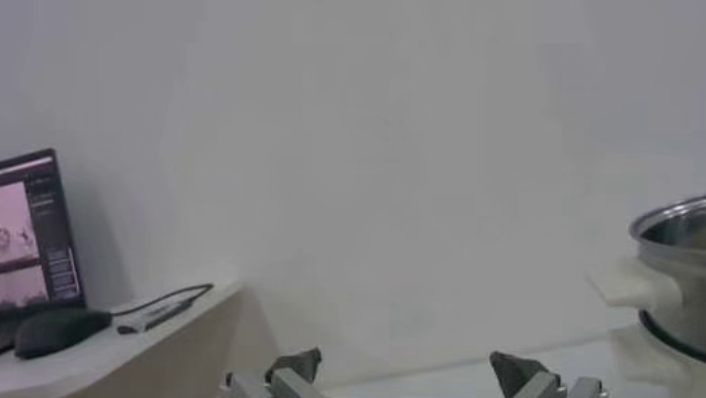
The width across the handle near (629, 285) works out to 0.065m.
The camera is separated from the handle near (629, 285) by 0.313m.
